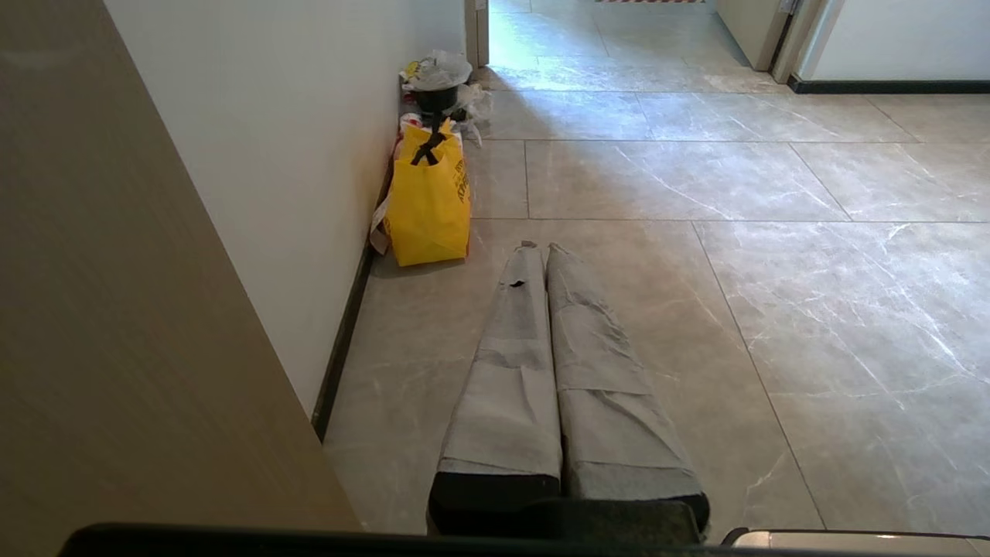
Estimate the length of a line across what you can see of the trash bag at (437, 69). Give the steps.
Physical size ≈ 20.5 cm
Endpoints: (402, 76), (470, 64)
Apparent size = √((470 − 402)² + (76 − 64)²) = 69 px
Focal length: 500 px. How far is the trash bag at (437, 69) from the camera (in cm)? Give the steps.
Depth = focal length × physical size ÷ apparent size = 500 × 20.5 ÷ 69 = 148.6 cm
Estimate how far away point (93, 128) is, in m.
0.171
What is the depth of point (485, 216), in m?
1.273
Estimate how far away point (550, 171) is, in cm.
142.6
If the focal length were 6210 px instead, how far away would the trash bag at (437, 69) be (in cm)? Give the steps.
Depth = focal length × physical size ÷ apparent size = 6210 × 20.5 ÷ 69 = 1845.0 cm
